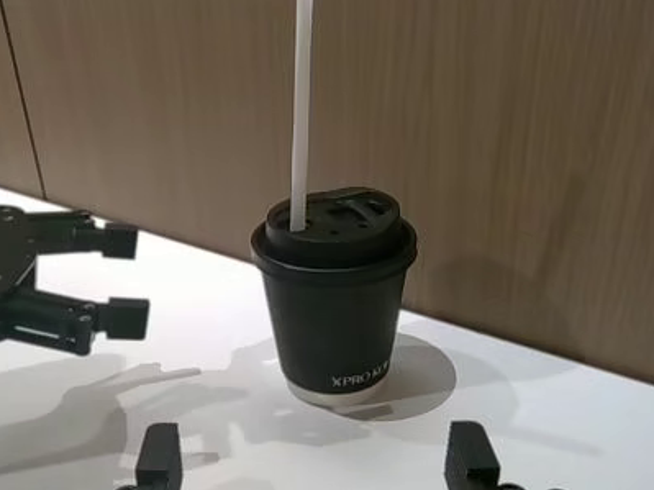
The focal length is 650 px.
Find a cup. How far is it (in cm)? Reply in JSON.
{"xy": [333, 276], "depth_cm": 31.9}
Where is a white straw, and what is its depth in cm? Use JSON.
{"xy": [294, 218], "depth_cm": 33.7}
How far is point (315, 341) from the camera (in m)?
0.35
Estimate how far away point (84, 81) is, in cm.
58.6
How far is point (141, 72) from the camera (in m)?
0.54
